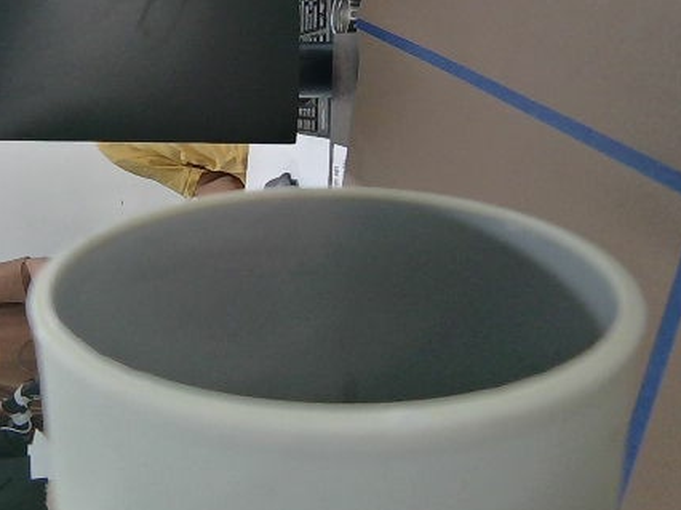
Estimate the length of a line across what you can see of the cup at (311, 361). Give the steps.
True span ≈ 8.3 cm
Edge pixels: (39, 361), (637, 361)
Apparent span = 637 - 39 = 598 px
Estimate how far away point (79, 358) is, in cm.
9.6
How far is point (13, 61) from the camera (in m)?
0.698
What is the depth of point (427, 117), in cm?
58.6
